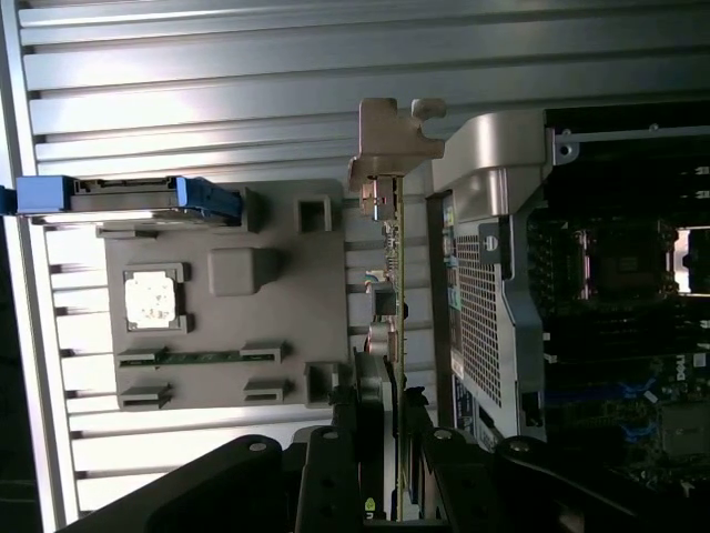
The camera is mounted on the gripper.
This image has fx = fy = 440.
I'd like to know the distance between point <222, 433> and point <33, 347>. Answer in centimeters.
approximately 19.7 centimeters
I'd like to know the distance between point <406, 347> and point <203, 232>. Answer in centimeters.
approximately 21.7 centimeters
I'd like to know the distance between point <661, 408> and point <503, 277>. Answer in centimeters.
approximately 27.5 centimeters
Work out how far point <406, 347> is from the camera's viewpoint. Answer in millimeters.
approximately 415 millimeters
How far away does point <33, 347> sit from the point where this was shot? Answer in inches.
approximately 16.2 inches
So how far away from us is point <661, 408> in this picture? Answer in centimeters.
approximately 40.3 centimeters
